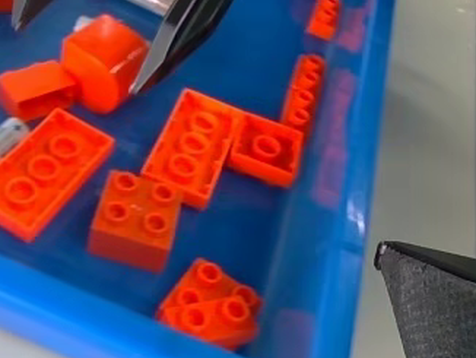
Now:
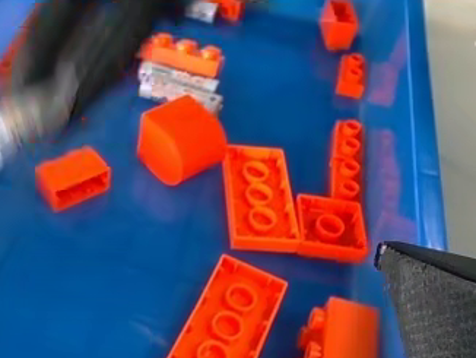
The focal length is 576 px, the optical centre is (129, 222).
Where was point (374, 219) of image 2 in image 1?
[317, 151]
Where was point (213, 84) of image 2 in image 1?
hidden
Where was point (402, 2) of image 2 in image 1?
out of view
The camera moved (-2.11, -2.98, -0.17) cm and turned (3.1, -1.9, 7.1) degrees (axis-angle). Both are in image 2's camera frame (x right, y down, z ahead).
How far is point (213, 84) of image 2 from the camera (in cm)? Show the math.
Same point in image 1: hidden, so can't triangulate
Estimated depth: about 31.4 cm
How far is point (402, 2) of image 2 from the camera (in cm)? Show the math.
Same point in image 1: out of view, so can't triangulate
Estimated depth: about 31.3 cm
